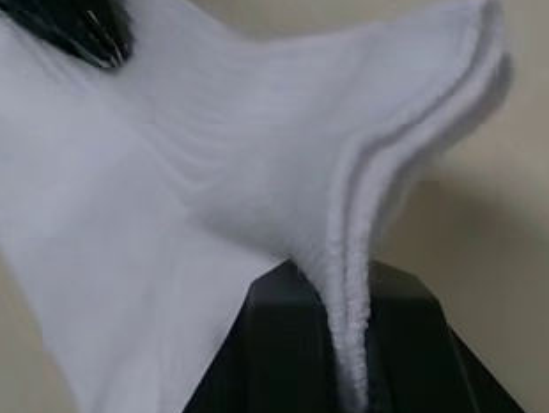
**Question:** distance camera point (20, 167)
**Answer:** ~19.2 cm

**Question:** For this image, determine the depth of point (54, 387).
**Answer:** ~15.7 cm

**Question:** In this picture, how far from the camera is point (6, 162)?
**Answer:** ~19.4 cm

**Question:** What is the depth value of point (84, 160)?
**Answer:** ~18.5 cm

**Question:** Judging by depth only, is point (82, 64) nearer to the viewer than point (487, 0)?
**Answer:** no

